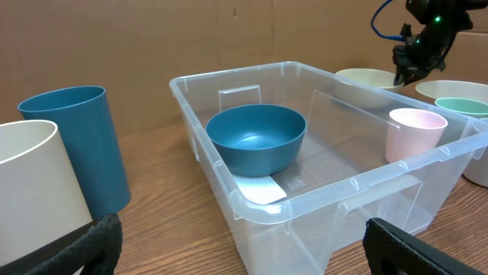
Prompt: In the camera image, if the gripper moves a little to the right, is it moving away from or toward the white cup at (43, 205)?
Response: Away from.

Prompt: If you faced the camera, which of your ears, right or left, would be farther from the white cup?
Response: Left.

